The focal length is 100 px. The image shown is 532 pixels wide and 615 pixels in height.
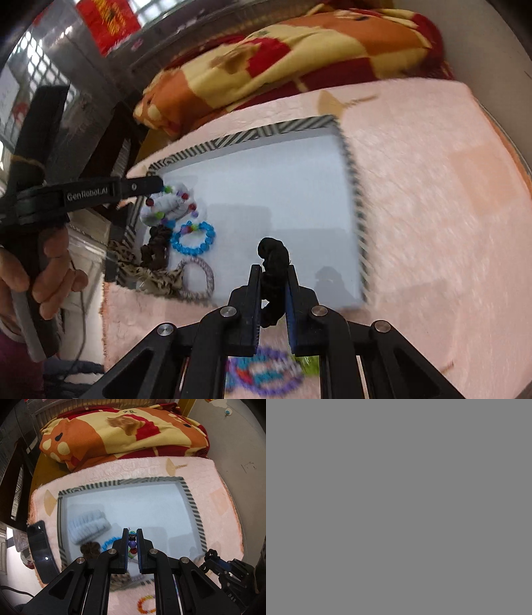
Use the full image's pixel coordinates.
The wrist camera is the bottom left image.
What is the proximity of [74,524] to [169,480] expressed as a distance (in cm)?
25.4

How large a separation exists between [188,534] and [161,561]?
21.9cm

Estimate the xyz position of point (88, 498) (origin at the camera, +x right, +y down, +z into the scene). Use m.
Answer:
(-0.102, -0.022, 0.229)

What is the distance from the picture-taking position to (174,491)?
0.276 m

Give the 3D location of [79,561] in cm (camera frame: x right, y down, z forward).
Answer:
(-4.0, 4.1, 6.3)

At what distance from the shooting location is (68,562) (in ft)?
0.524

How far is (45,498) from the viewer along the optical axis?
0.201 m

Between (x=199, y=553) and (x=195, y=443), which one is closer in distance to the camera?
(x=199, y=553)

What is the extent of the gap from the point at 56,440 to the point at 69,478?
0.110m

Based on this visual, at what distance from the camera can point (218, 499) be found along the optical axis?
311 mm

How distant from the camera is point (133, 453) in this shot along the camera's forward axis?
27.2cm

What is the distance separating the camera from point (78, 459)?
0.692 feet

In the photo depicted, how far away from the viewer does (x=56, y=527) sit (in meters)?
0.195

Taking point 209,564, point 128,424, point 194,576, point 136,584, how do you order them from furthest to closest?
point 128,424
point 136,584
point 209,564
point 194,576

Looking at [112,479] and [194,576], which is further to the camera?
[112,479]

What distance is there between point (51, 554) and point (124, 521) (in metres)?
0.198

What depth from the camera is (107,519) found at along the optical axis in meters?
0.220
